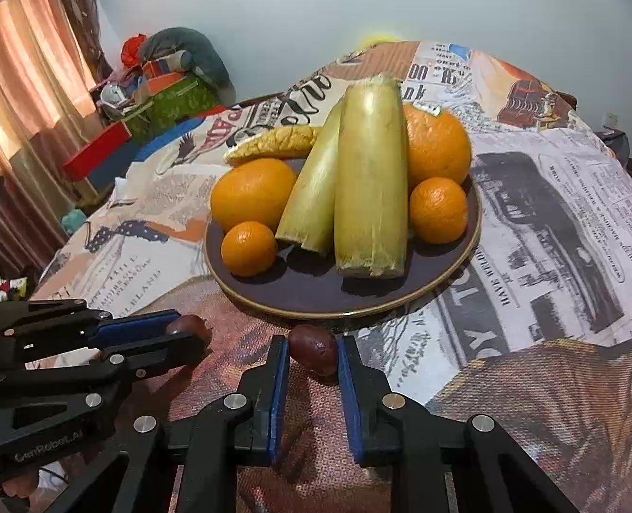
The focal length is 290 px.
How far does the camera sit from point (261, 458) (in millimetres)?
61

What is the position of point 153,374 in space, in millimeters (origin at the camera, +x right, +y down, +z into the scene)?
(-75, 53, 113)

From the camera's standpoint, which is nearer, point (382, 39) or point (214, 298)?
point (214, 298)

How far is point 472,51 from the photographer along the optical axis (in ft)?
1.456

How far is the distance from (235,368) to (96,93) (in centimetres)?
206.7

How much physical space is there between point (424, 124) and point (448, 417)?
0.154 meters

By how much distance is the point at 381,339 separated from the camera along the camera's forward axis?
0.133 m

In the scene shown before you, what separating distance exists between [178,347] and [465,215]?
163mm

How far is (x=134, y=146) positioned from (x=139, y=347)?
3.758ft

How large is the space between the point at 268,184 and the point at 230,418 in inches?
5.57

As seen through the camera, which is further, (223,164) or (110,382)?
(223,164)

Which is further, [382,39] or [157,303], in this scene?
[382,39]

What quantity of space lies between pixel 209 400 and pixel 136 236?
19.0cm

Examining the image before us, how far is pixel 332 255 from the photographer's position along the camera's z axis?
18.3cm

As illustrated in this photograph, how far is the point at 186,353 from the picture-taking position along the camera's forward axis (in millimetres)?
132

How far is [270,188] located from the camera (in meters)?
0.177

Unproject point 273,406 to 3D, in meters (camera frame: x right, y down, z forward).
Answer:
(-0.012, 0.042, 0.075)

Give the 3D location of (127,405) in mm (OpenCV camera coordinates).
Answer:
(-109, 84, 128)

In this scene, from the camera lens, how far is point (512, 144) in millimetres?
224

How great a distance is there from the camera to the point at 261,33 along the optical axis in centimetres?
119.1

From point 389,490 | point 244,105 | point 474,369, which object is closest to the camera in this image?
point 389,490

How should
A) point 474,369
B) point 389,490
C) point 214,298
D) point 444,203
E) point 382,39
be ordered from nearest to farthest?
1. point 389,490
2. point 474,369
3. point 444,203
4. point 214,298
5. point 382,39

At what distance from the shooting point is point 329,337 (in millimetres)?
117
